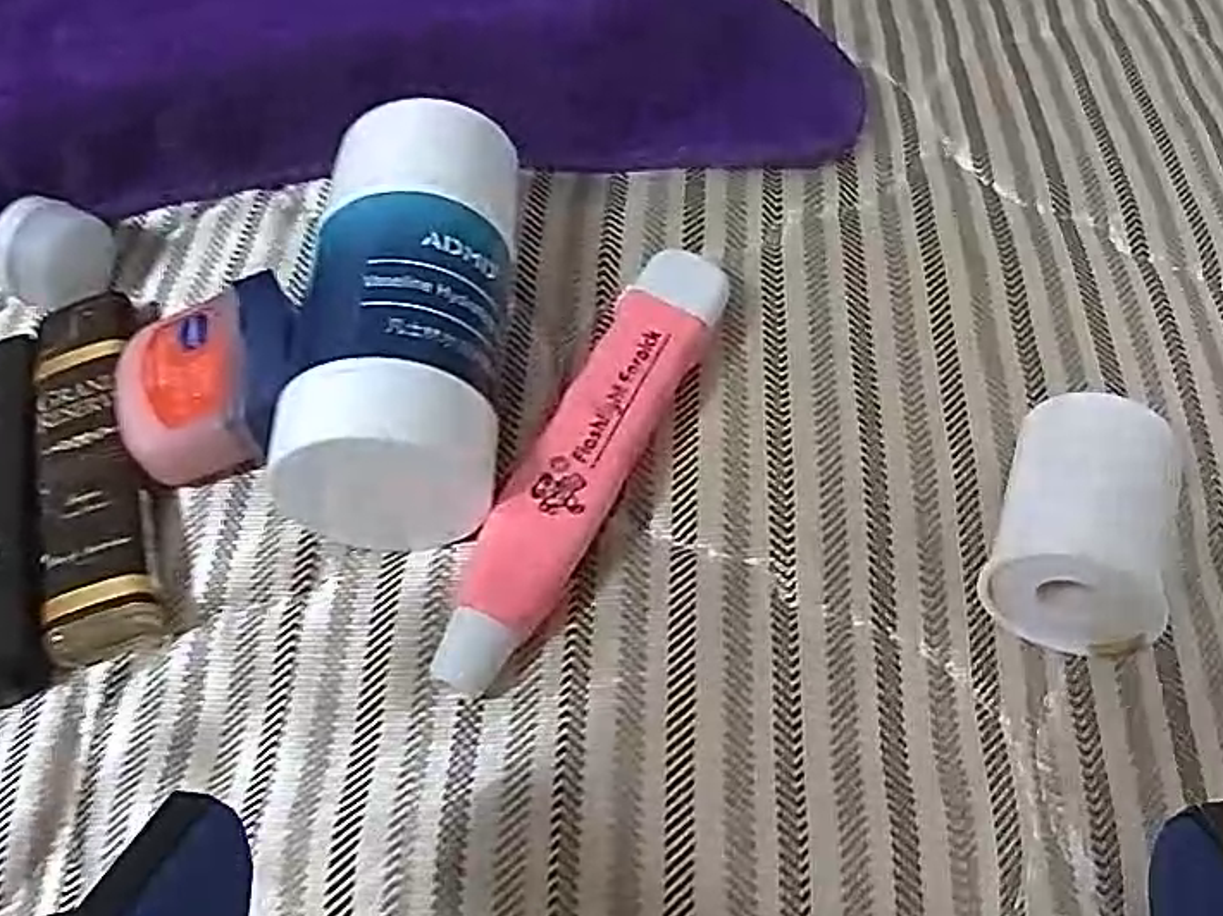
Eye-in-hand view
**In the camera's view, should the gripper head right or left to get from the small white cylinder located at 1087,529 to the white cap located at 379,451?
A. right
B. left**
B. left

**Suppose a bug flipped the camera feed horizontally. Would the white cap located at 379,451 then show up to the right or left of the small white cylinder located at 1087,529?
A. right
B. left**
A. right

